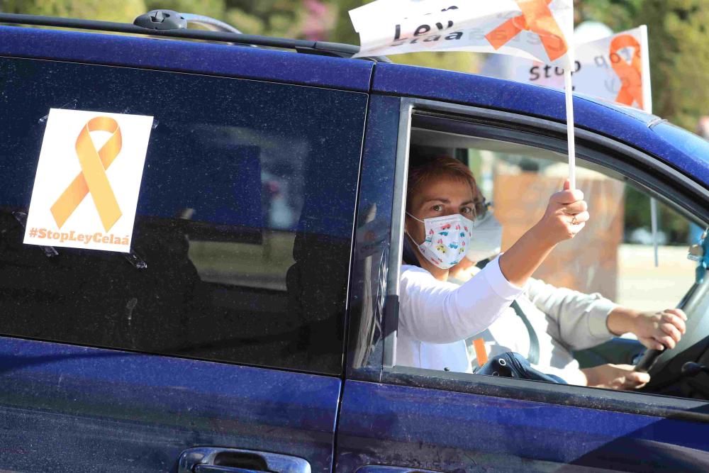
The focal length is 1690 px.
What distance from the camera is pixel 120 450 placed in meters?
3.54

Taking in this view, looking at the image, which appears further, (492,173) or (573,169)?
(492,173)

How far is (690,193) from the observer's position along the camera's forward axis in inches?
145

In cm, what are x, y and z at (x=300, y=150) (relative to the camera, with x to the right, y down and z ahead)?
(-12, -19, 375)

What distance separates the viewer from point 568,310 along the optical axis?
248 inches

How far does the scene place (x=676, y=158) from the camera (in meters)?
3.70

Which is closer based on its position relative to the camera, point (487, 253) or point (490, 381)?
point (490, 381)

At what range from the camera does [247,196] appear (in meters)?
3.71

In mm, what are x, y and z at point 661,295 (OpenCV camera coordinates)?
(3149, 603, 17266)

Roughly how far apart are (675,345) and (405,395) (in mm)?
2071

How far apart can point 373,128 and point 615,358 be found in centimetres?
312

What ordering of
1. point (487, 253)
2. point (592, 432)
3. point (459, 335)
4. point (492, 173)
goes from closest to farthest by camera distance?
1. point (592, 432)
2. point (459, 335)
3. point (487, 253)
4. point (492, 173)

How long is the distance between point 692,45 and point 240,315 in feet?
61.2

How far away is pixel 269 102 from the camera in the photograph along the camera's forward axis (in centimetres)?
382

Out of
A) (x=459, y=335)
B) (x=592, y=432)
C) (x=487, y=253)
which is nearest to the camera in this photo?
(x=592, y=432)

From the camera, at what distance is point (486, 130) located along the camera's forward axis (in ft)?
12.9

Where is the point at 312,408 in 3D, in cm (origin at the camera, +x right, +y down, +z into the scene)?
(-9, 36, 350)

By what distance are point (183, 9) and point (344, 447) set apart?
3420cm

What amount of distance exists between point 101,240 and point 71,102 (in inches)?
14.4

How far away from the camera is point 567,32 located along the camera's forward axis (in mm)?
3678

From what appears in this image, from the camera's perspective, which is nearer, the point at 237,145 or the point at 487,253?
the point at 237,145

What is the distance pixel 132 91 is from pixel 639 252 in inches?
681

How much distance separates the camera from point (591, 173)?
17.7 m
